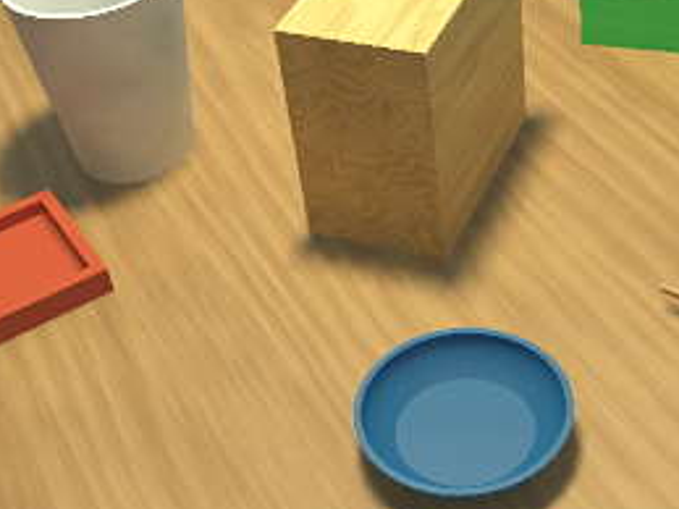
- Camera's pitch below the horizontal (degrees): 41 deg
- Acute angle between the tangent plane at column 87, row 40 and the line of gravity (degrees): 7 deg
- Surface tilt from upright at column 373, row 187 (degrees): 0 deg
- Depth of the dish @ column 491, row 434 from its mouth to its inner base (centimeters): 1.5 centimeters
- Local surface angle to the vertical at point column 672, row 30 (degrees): 0 deg
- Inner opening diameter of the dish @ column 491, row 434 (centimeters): 8.3 centimeters
